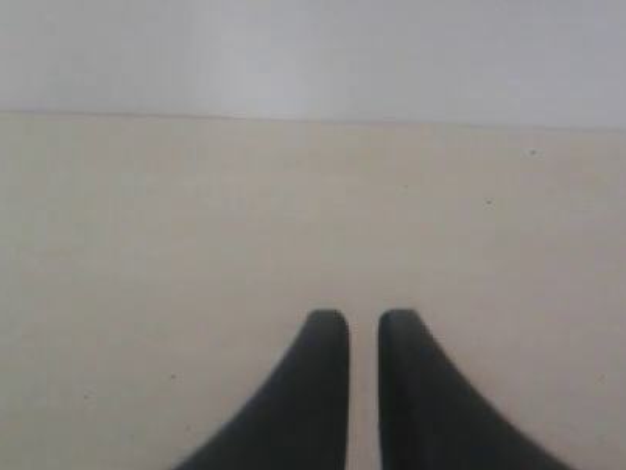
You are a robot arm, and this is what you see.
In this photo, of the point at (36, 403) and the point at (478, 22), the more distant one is the point at (478, 22).
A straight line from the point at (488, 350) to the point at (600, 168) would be 243 mm long.
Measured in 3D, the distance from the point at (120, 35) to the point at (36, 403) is 358 mm.
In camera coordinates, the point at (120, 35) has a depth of 649 mm.
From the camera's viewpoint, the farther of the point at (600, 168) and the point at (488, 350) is the point at (600, 168).
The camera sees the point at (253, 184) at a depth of 579 mm.
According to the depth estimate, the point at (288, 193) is 563 mm from the camera.
